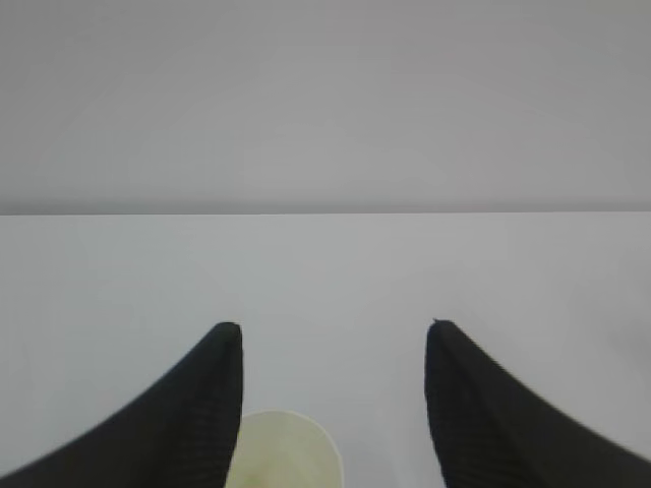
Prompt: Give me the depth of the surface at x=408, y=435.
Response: 0.358 m

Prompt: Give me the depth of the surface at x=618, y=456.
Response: 0.067 m

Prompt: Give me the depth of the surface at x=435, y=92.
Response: 0.518 m

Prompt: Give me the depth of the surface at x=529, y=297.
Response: 0.496 m

